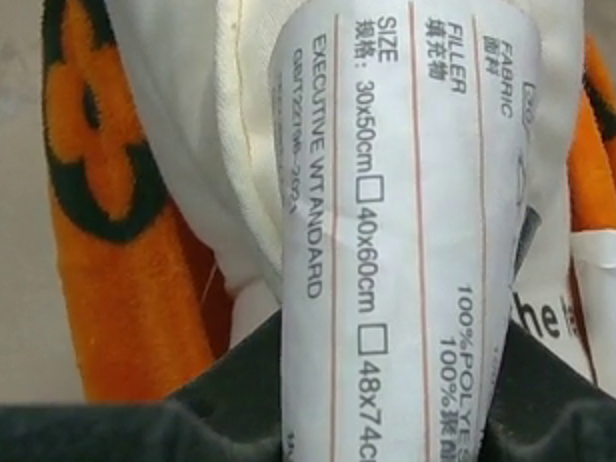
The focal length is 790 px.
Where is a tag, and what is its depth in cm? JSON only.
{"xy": [401, 77], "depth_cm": 7.2}
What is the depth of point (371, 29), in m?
0.073
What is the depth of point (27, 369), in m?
0.500
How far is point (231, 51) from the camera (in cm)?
9.9
